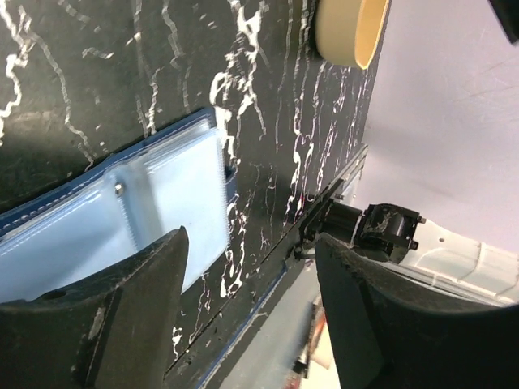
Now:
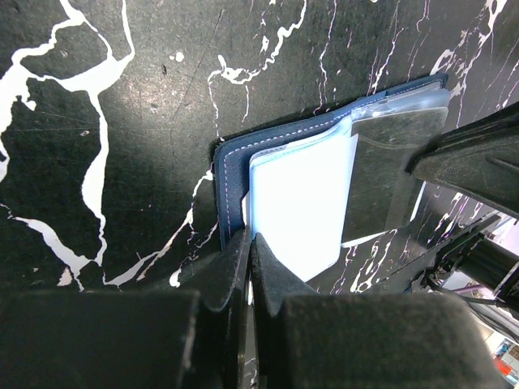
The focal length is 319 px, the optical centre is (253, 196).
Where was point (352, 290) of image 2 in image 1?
[223, 295]
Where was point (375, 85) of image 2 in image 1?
[150, 125]
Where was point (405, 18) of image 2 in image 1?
[156, 60]
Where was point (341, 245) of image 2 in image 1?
hidden
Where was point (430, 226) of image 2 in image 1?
[279, 212]
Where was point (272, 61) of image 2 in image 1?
[0, 143]
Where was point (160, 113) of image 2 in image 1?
out of view
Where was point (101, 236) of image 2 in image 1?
out of view
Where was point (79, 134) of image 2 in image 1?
out of view
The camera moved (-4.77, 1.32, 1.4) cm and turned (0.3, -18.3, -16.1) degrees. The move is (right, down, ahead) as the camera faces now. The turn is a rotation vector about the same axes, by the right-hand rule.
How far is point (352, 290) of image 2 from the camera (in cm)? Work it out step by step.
Match in image 1: (223, 295)
Lens distortion: small
Without the rotation = (223, 295) rotated by (-0.3, 18.3, 16.1) degrees = (298, 300)
Disparity in x = 298 - 352 = -54 px
Pixels from centre = 298 - 253 = 45 px
Depth = (focal length · move right - pixels from centre · move ahead) / disparity = (319 · (-4.77) - 45 · 1.4) / (-54) = (-1521.63 - 63) / (-54) = -1584.63 / (-54) = 29.3 cm
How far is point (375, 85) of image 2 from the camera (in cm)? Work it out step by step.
Match in image 1: (150, 125)
Lens distortion: small
Without the rotation = (150, 125) rotated by (-0.3, 18.3, 16.1) degrees = (276, 119)
Disparity in x = 276 - 375 = -99 px
Pixels from centre = 276 - 253 = 23 px
Depth = (focal length · move right - pixels from centre · move ahead) / disparity = (319 · (-4.77) - 23 · 1.4) / (-99) = (-1521.63 - 32.2) / (-99) = -1553.83 / (-99) = 15.7 cm
